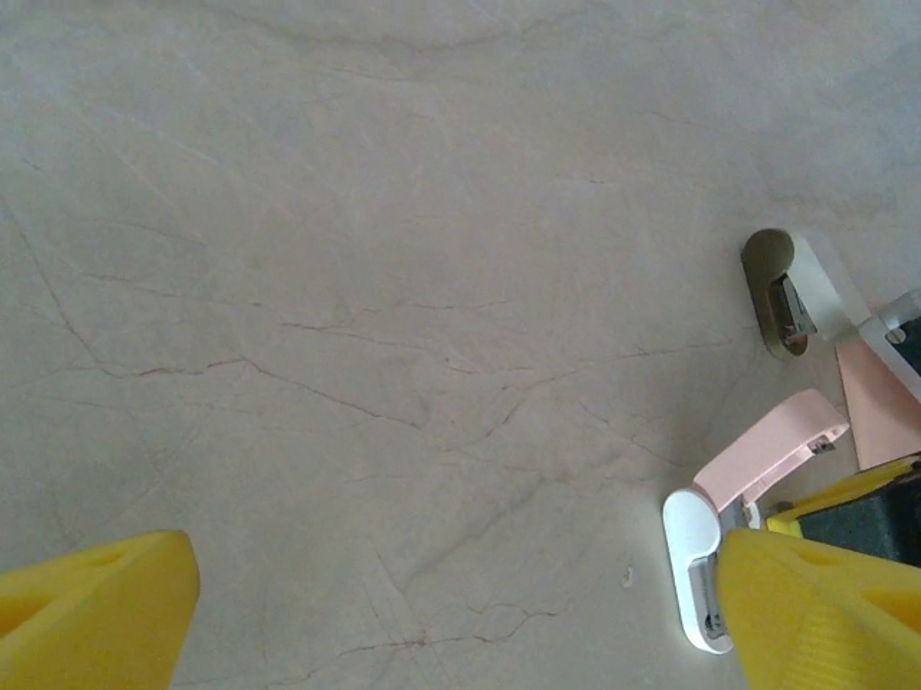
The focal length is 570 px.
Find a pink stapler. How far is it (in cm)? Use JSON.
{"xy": [803, 427], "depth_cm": 19.1}
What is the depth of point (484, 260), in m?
0.217
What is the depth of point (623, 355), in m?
0.241
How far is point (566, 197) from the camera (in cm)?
24.4
